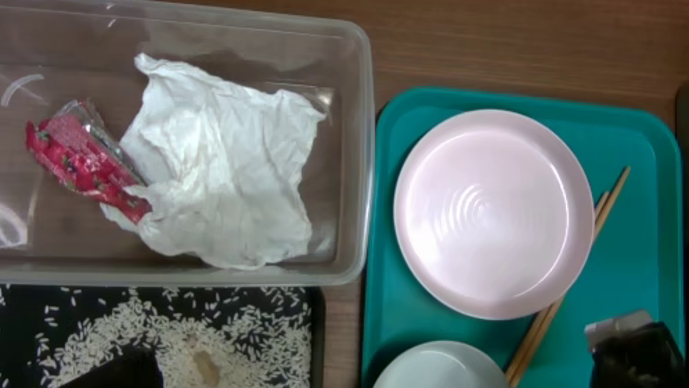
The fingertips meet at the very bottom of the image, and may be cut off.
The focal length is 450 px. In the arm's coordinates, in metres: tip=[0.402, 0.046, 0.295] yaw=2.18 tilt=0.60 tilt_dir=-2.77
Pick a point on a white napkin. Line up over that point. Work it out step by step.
White napkin: at (217, 139)
Going straight down, the gripper lands at: (322, 295)
Error right in the image ~ -0.091 m
Error up in the image ~ 0.128 m
Image right, in the arm's axes = (cos(yaw), sin(yaw)) = (cos(2.18), sin(2.18)) = (-0.572, 0.820)
Image up, in the arm's axes = (-sin(yaw), cos(yaw)) = (-0.820, -0.572)
Move = error right * image right + error up * image up = -0.091 * (-0.572, 0.820) + 0.128 * (-0.820, -0.572) = (-0.053, -0.148) m
Goal = tip + move = (0.402, 0.046) + (-0.053, -0.148) = (0.349, -0.102) m
Distance to move = sqrt((-0.053)**2 + (-0.148)**2) = 0.157 m
Lined up before the move (within 0.02 m)? 0.157 >= 0.02, so no
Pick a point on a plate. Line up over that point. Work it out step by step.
Plate: at (494, 214)
Going straight down, the gripper lands at: (322, 295)
Error right in the image ~ 0.156 m
Error up in the image ~ 0.075 m
Image right, in the arm's axes = (cos(yaw), sin(yaw)) = (cos(2.18), sin(2.18)) = (-0.572, 0.820)
Image up, in the arm's axes = (-sin(yaw), cos(yaw)) = (-0.820, -0.572)
Move = error right * image right + error up * image up = 0.156 * (-0.572, 0.820) + 0.075 * (-0.820, -0.572) = (-0.151, 0.085) m
Goal = tip + move = (0.402, 0.046) + (-0.151, 0.085) = (0.251, 0.131) m
Distance to move = sqrt((-0.151)**2 + 0.085**2) = 0.173 m
Lined up before the move (within 0.02 m)? 0.173 >= 0.02, so no
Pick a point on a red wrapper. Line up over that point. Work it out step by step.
Red wrapper: at (74, 148)
Going straight down, the gripper lands at: (322, 295)
Error right in the image ~ -0.194 m
Error up in the image ~ 0.111 m
Image right, in the arm's axes = (cos(yaw), sin(yaw)) = (cos(2.18), sin(2.18)) = (-0.572, 0.820)
Image up, in the arm's axes = (-sin(yaw), cos(yaw)) = (-0.820, -0.572)
Move = error right * image right + error up * image up = -0.194 * (-0.572, 0.820) + 0.111 * (-0.820, -0.572) = (0.020, -0.223) m
Goal = tip + move = (0.402, 0.046) + (0.020, -0.223) = (0.422, -0.177) m
Distance to move = sqrt(0.020**2 + (-0.223)**2) = 0.224 m
Lined up before the move (within 0.02 m)? 0.224 >= 0.02, so no
